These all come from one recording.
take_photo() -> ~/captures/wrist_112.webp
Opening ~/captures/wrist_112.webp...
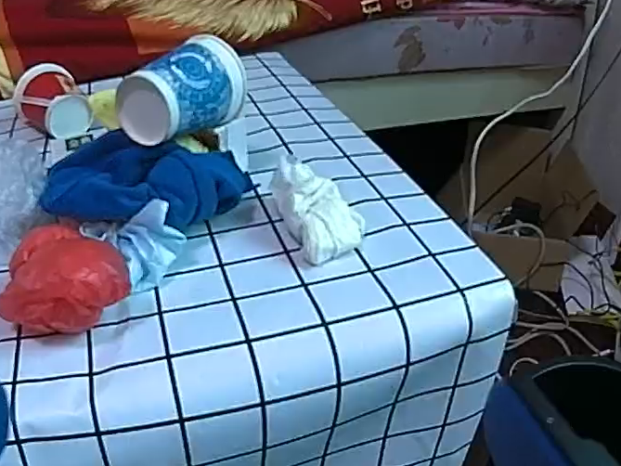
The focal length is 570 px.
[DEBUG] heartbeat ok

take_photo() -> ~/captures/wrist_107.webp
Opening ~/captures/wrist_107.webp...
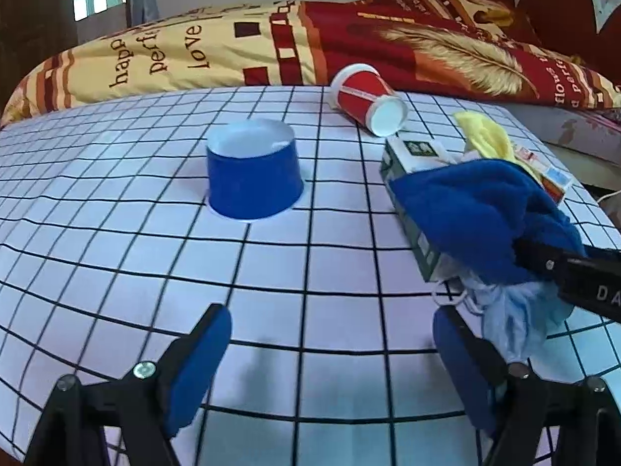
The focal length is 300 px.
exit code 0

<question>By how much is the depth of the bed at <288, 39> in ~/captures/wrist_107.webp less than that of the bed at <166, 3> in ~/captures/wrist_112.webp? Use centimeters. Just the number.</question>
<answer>31.7</answer>
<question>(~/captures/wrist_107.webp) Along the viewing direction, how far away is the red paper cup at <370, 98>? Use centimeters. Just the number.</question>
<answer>30.4</answer>
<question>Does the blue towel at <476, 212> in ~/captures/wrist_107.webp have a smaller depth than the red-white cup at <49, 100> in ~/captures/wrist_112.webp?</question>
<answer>Yes.</answer>
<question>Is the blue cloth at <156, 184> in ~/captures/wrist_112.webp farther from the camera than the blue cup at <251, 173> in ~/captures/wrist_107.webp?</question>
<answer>Yes.</answer>
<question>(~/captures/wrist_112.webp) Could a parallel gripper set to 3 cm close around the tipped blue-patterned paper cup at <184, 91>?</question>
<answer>No.</answer>
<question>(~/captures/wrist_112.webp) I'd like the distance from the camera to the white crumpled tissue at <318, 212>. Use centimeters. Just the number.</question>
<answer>38.0</answer>
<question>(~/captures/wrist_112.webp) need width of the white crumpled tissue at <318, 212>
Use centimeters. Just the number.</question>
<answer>4.6</answer>
